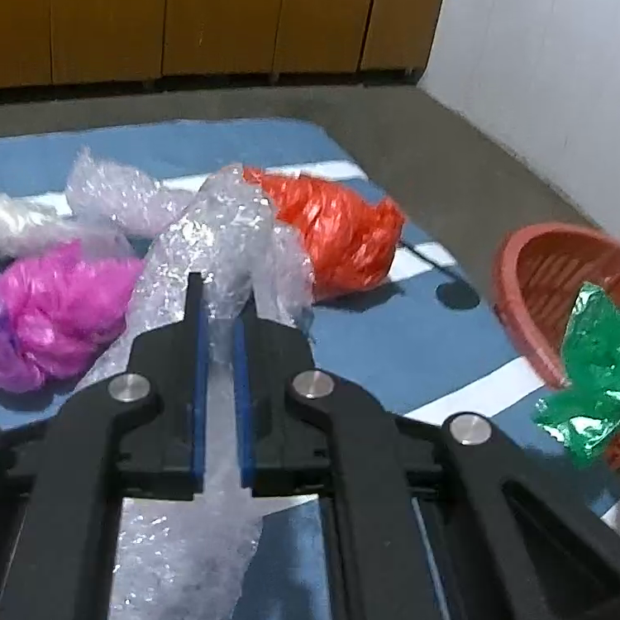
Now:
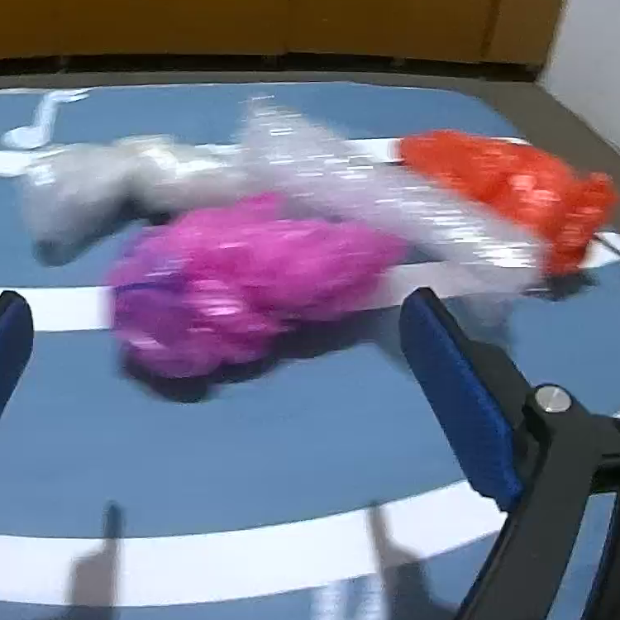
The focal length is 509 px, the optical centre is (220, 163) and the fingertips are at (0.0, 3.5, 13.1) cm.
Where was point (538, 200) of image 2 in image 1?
[321, 227]
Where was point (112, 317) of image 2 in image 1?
out of view
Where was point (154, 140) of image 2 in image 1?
out of view
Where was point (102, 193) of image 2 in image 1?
out of view
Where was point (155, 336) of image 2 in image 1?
out of view
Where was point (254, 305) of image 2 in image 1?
[64, 333]
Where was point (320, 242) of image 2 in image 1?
[114, 279]
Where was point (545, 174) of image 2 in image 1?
[331, 203]
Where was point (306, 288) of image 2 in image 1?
[104, 317]
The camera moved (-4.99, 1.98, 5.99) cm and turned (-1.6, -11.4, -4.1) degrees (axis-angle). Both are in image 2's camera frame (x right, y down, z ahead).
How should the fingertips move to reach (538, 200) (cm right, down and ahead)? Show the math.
In image 1: (321, 227)
Lens distortion: too large to triangulate
Estimated depth ≈ 23.9 cm
Right of the camera ≈ 17.5 cm
Down from the camera ≈ 2.0 cm
From the fingertips = (right, down, depth) - fingertips = (17.5, 2.0, 23.9) - (0.0, 3.5, 13.1) = (17.5, -1.5, 10.8) cm
Between the fingers? no
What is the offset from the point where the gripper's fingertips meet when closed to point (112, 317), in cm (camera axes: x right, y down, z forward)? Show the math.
In image 1: out of view, so can't triangulate
Estimated depth ≈ 19.6 cm
Right of the camera ≈ -4.3 cm
Down from the camera ≈ 6.2 cm
From the fingertips = (right, down, depth) - fingertips = (-4.3, 6.2, 19.6) - (0.0, 3.5, 13.1) = (-4.3, 2.7, 6.5) cm
Between the fingers? no
